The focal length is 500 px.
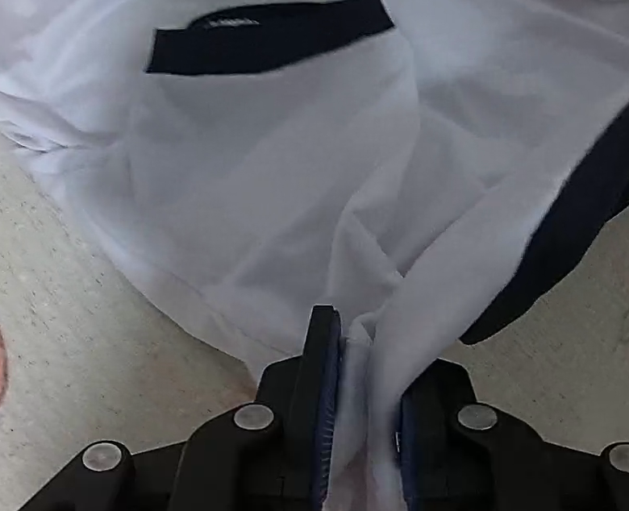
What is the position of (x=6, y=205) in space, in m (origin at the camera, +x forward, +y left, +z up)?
(0.193, 0.140, 0.017)

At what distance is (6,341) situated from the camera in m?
0.193

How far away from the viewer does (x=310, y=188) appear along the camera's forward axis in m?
0.181

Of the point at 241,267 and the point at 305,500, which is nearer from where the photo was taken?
the point at 305,500

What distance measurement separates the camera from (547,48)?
183 mm

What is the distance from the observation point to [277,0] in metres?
0.187

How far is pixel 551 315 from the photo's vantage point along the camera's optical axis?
212mm

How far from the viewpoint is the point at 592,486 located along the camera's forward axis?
69mm

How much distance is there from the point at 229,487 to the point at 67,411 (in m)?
0.161

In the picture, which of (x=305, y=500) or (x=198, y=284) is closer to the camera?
(x=305, y=500)

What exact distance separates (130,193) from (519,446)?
0.538 ft

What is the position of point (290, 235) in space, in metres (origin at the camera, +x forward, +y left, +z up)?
(0.187, 0.009, 0.007)

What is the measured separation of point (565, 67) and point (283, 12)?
0.124 metres

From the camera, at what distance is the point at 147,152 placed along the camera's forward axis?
184 millimetres

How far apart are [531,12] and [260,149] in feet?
0.431

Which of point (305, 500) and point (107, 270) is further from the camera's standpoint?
point (107, 270)

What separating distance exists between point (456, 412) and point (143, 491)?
58 mm

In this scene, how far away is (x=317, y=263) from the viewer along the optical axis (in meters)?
0.185

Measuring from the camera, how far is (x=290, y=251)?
188 millimetres

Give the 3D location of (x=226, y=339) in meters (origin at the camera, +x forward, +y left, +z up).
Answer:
(0.198, 0.036, -0.034)

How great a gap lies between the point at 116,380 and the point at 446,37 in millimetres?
200
